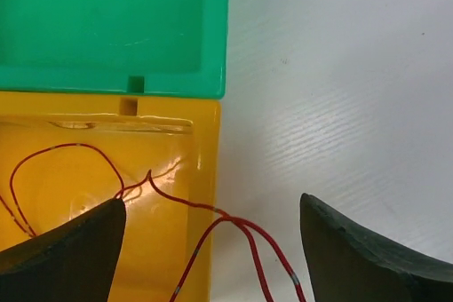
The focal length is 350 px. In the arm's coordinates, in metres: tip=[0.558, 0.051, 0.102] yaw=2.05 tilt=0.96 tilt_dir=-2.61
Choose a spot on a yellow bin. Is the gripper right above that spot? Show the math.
Yellow bin: pixel (204, 148)
Going straight down, the gripper lands at: (211, 204)
Offset right in the image ~ 0.000 m
Offset up in the image ~ 0.022 m
Image right, in the arm's axes = (cos(yaw), sin(yaw)) = (cos(2.05), sin(2.05)) = (-0.461, 0.887)
Image up, in the arm's axes = (-sin(yaw), cos(yaw)) = (-0.887, -0.461)
Move = offset right * image right + offset up * image up = 0.000 * (-0.461, 0.887) + 0.022 * (-0.887, -0.461) = (-0.020, -0.010) m
Goal = tip + move = (0.558, 0.051) + (-0.020, -0.010) = (0.538, 0.041) m
Length of the move = sqrt((-0.020)**2 + (-0.010)**2) = 0.022 m
Lined up (within 0.02 m)? 0.022 >= 0.02, so no
